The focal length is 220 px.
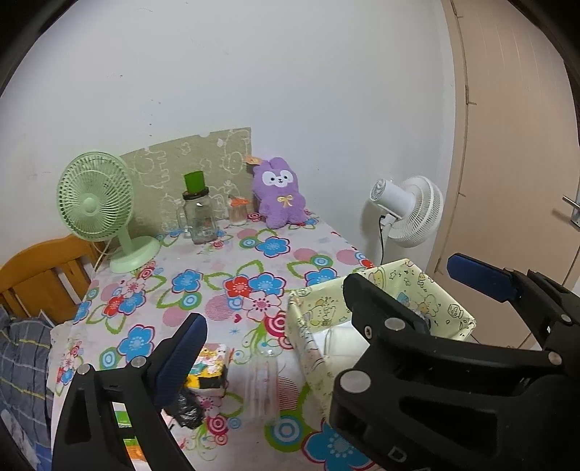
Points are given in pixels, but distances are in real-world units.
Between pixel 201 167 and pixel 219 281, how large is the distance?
373mm

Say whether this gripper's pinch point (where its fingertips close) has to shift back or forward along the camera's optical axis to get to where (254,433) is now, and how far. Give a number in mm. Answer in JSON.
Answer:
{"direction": "forward", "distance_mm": 65}

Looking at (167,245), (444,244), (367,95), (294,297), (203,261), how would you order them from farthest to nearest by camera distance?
(444,244)
(367,95)
(167,245)
(203,261)
(294,297)

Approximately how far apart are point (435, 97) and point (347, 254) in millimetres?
982

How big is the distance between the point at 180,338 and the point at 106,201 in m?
0.447

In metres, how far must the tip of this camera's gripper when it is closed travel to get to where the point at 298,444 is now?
0.188

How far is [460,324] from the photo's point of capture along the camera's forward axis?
21.2cm

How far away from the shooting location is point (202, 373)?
0.240m

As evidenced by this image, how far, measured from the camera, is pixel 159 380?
65 millimetres

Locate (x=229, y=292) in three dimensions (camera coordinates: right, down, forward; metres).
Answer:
(-0.119, 0.074, 0.406)

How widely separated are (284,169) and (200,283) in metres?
0.412

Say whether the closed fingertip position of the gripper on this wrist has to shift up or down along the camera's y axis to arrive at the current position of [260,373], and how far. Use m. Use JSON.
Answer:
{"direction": "down", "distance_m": 0.126}

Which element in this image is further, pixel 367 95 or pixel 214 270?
pixel 367 95

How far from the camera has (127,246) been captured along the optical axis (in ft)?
1.613

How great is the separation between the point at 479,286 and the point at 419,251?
1.285m

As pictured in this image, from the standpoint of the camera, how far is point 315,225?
62.6 cm

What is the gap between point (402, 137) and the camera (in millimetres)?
787

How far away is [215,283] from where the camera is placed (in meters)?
0.430

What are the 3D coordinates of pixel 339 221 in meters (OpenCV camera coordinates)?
(0.191, -0.132, 0.888)

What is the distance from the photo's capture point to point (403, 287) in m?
0.315

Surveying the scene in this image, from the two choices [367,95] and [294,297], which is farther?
[367,95]

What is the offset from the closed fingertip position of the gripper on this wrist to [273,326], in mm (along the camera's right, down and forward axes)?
(-29, 80, 208)

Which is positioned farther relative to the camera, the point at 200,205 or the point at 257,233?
the point at 257,233

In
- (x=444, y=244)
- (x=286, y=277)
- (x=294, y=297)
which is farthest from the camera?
(x=444, y=244)

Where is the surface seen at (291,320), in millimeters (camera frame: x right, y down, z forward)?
(-1, 77, 251)

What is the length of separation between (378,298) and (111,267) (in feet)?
2.167

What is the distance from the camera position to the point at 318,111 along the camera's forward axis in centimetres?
62.8
